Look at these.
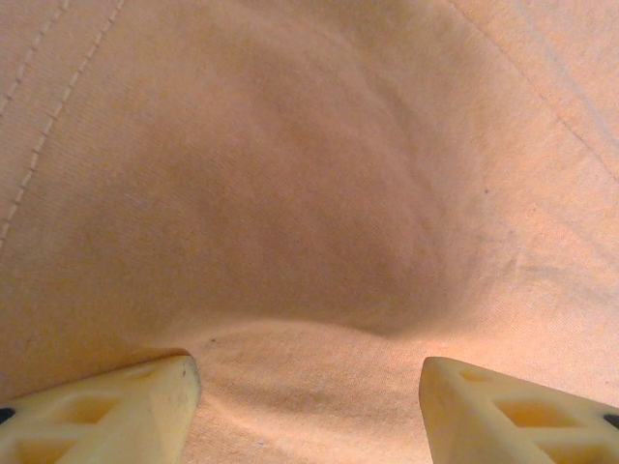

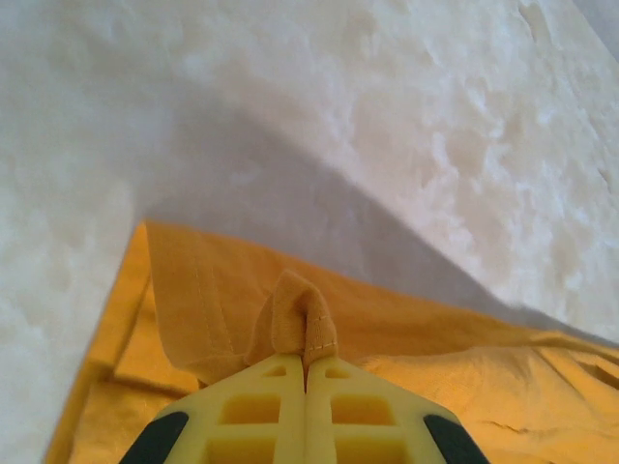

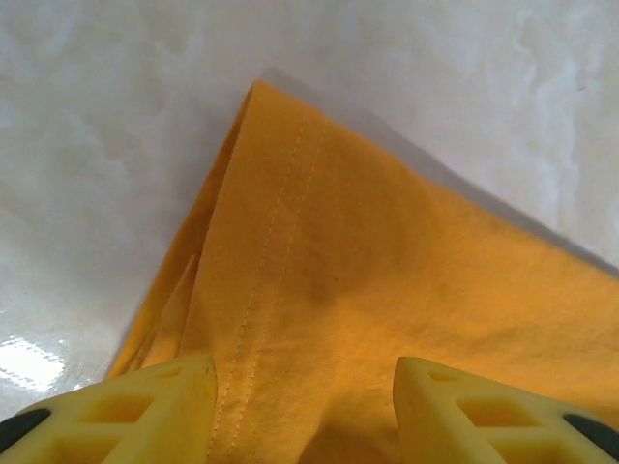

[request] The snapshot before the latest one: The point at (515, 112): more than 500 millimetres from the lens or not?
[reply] No.
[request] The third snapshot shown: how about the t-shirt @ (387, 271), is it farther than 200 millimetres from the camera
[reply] No.
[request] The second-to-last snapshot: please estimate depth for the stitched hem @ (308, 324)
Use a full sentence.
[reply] Looking through the camera, the stitched hem @ (308, 324) is about 96 millimetres away.
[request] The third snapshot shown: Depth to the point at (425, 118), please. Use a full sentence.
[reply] The estimated depth of the point at (425, 118) from the camera is 126 millimetres.
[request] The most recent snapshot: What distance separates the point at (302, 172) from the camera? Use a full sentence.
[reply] The range from the camera to the point at (302, 172) is 106 millimetres.
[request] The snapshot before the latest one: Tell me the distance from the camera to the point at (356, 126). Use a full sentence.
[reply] The point at (356, 126) is at a depth of 224 millimetres.
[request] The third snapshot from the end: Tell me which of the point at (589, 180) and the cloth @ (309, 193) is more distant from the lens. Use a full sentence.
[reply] Measured from the camera, the farther of the point at (589, 180) and the cloth @ (309, 193) is the point at (589, 180).
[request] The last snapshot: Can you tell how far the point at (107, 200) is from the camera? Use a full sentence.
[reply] Seen from the camera, the point at (107, 200) lies at a depth of 105 millimetres.
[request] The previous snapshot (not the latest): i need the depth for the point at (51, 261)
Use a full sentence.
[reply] The image puts the point at (51, 261) at a depth of 154 millimetres.
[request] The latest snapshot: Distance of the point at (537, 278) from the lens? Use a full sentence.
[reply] The point at (537, 278) has a depth from the camera of 135 millimetres.
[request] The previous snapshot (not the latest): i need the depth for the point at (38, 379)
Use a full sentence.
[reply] From the lens, the point at (38, 379) is about 150 millimetres away.
